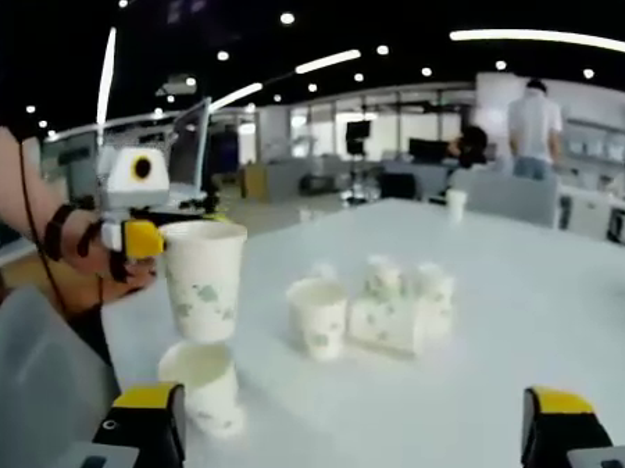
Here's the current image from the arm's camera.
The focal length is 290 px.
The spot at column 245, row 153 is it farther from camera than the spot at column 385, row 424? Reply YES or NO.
YES
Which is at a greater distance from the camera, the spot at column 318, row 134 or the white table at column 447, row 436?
the spot at column 318, row 134
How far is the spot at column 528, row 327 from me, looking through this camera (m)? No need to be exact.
0.33 m
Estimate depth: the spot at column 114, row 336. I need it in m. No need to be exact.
0.38 m
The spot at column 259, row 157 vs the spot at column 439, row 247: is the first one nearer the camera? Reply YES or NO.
NO
